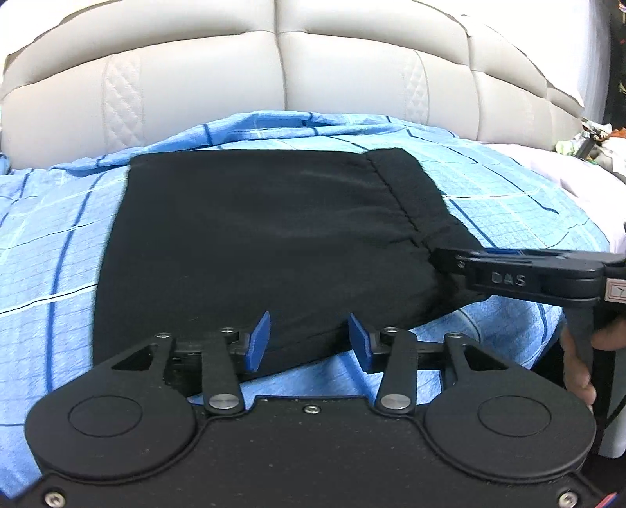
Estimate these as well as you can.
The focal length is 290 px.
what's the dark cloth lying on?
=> it's lying on a bed with a blue patterned cover.
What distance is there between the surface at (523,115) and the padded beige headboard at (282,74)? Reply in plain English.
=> The real-world distance between the surface at (523,115) and the padded beige headboard at (282,74) is approximately 94.6 cm.
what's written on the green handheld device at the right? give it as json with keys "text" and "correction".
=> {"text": "DAS", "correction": "the device is black and grey, not green"}
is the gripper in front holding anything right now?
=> no, its blue-tipped fingers are open with nothing gripped between them.
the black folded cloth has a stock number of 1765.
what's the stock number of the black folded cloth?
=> it's 1765
